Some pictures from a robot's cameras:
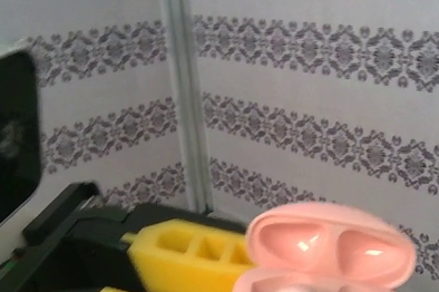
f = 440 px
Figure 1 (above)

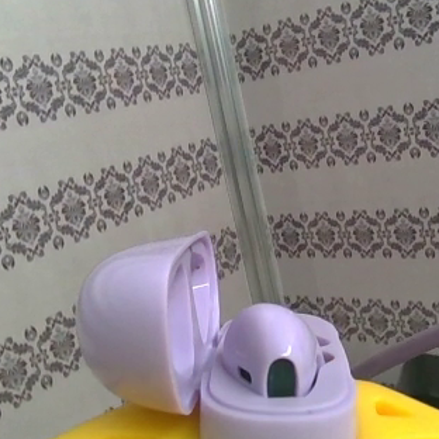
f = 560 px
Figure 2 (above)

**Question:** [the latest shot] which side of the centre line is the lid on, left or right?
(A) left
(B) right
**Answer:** (A)

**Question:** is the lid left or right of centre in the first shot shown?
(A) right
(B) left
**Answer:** (A)

